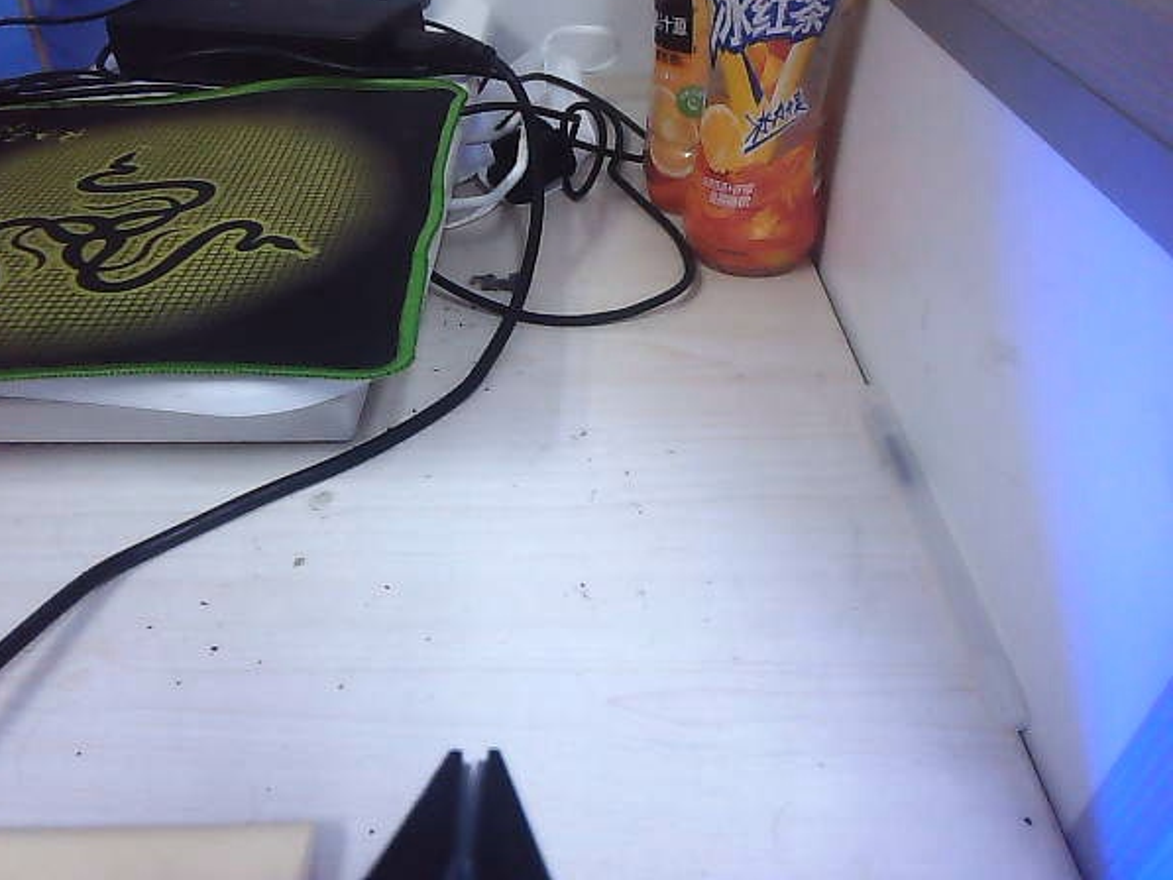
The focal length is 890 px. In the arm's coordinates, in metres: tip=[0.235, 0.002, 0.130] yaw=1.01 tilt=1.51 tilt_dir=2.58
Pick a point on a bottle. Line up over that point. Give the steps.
Bottle: at (682, 69)
Going straight down, the gripper lands: below the image
Gap right in the image ≈ 0.063 m
Gap up in the image ≈ 0.405 m
Image right, in the arm's axes = (cos(yaw), sin(yaw)) = (cos(1.01), sin(1.01)) = (0.532, 0.847)
Image up, in the arm's axes = (-sin(yaw), cos(yaw)) = (-0.847, 0.532)
Move = gap right · image right + gap up · image up = 0.063 · (0.532, 0.847) + 0.405 · (-0.847, 0.532) = (-0.310, 0.269) m
Target = tip + move = (0.235, 0.002) + (-0.310, 0.269) = (-0.075, 0.271) m
Length of the move = √((-0.310)² + 0.269²) = 0.410 m
Lined up already (within 0.02 m)? 0.410 ≥ 0.02, so no
